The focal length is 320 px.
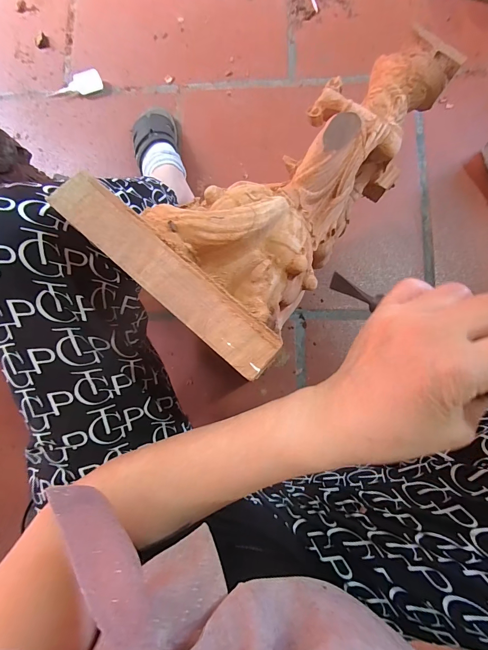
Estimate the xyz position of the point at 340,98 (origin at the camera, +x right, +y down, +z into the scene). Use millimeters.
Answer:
(107, -252, 360)

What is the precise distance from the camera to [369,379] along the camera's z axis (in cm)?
18.4

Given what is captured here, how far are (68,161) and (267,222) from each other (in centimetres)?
66.3

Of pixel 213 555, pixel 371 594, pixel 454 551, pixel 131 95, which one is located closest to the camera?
pixel 213 555

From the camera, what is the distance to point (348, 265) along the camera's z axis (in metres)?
0.648

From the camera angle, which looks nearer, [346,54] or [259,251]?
[259,251]

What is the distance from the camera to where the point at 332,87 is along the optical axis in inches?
14.56

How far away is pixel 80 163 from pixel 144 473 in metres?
0.733

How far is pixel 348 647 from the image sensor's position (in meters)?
0.143

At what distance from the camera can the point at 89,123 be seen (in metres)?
0.733

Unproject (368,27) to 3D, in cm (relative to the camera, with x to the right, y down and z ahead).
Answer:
(27.0, -65.0, 70.6)

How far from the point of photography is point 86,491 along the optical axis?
5.82 inches

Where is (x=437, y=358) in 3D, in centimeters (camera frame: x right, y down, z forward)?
(9.3, 1.6, 15.6)

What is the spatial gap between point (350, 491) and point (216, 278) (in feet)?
0.857

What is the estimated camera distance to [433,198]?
0.658 metres

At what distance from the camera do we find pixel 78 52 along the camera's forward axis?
2.474ft

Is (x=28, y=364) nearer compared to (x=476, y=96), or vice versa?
(x=28, y=364)

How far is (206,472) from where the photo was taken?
0.678ft

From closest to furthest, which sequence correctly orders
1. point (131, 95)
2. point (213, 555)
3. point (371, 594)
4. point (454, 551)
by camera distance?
point (213, 555)
point (454, 551)
point (371, 594)
point (131, 95)

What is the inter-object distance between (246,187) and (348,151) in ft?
0.407

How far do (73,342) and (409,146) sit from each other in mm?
739

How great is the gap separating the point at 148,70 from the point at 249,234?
2.369ft

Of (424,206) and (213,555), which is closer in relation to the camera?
(213,555)
